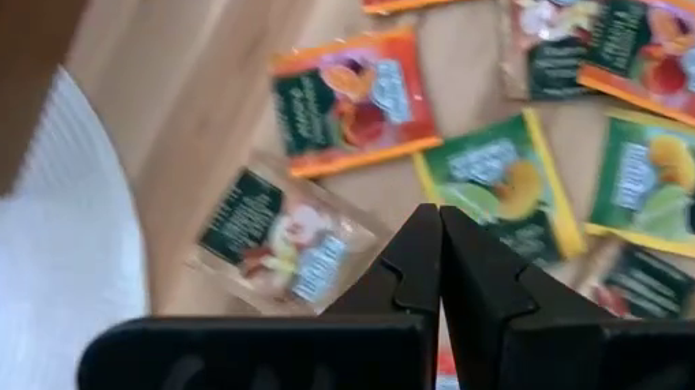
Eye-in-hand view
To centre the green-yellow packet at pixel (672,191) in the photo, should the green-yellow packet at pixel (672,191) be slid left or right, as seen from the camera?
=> left
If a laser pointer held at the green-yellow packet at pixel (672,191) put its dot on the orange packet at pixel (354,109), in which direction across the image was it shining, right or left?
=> left
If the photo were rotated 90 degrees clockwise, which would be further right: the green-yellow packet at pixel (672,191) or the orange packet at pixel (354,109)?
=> the orange packet
